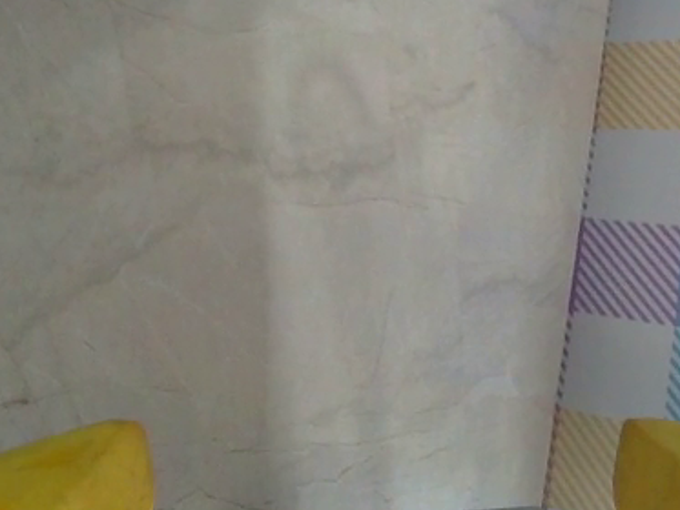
Point (x=542, y=305) — depth? Report lengths in centimeters. Answer in JSON. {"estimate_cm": 54.3}
i need the depth for point (x=157, y=494)
Report lengths in centimeters. Answer in JSON. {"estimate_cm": 24.9}
Point (x=103, y=439) vs point (x=216, y=152): is the first one nearer the camera? Answer in JSON. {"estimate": true}
Which is the more distant of point (x=447, y=223) and point (x=533, y=215)? Answer in JSON. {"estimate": "point (x=533, y=215)"}
Measure point (x=216, y=152) to point (x=542, y=305), straight line. Report lengths in centimeters. Answer in JSON. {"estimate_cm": 36.0}
How far from the camera would you say point (x=35, y=135) is? Report lengths in centimeters. Answer in JSON. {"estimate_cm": 19.6}
Point (x=533, y=215) and point (x=447, y=223): distance? Report lengths in centimeters. Answer in JSON. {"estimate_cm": 13.5}
How far from point (x=157, y=494) is point (x=35, y=135)? Report lengths in centimeters. Answer in JSON. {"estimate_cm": 12.6}
